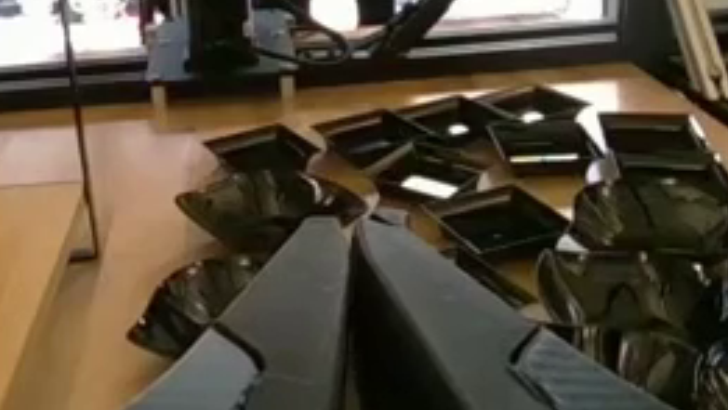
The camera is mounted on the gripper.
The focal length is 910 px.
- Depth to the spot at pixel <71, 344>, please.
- The depth of the spot at pixel <71, 344> is 423mm.
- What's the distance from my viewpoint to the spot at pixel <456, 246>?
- In this image, the depth of the spot at pixel <456, 246> is roughly 493mm.
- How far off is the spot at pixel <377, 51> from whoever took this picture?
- The range from the camera to the spot at pixel <377, 51> is 763mm.
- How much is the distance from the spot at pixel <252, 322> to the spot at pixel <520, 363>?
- As the crow flies, the spot at pixel <252, 322> to the spot at pixel <520, 363> is 21mm.
